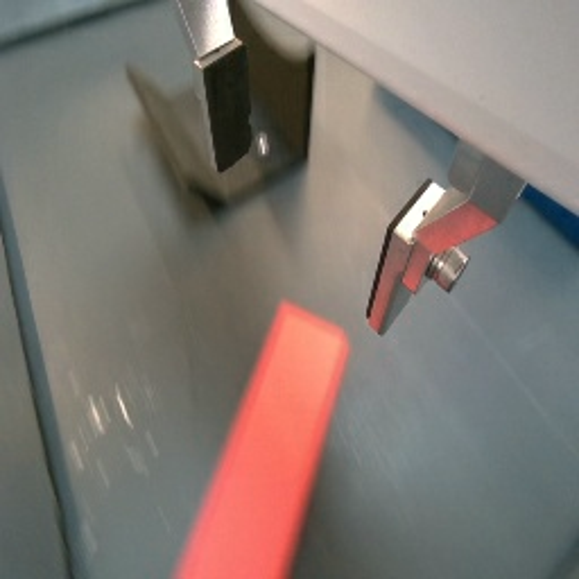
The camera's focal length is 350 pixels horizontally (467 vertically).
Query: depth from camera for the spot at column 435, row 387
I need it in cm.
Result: 21.3 cm.
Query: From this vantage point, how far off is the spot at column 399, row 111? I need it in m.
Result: 0.329 m.
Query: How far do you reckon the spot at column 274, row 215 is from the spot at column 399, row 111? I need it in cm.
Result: 15.3 cm.
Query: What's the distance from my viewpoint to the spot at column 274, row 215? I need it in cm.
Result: 27.1 cm.
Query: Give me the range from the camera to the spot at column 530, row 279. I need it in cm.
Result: 24.9 cm.
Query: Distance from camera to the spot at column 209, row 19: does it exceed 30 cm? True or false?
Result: False.
